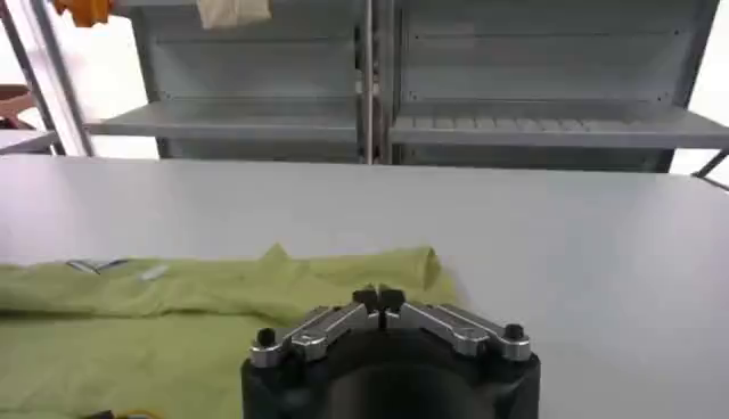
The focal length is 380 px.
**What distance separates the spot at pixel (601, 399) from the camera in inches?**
Maybe 9.4 inches.

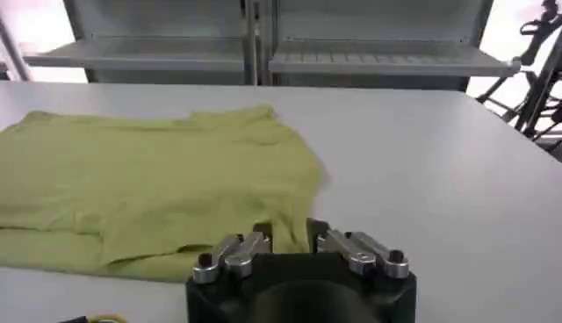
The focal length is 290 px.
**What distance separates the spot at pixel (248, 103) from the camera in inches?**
Maybe 23.3 inches.

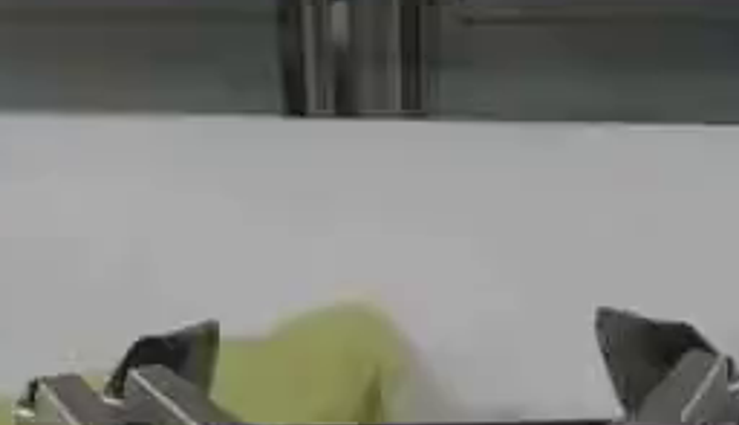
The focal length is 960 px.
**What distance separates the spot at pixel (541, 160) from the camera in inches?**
Maybe 13.9 inches.

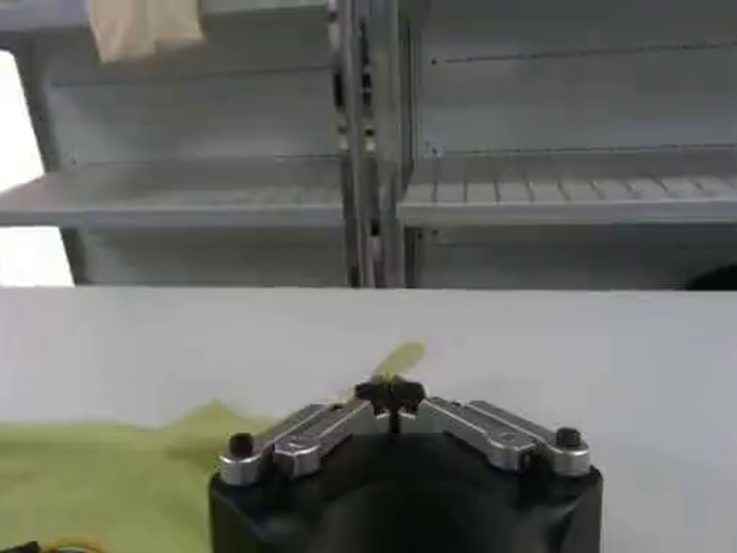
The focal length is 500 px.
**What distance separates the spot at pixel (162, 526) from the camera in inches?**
Maybe 9.3 inches.

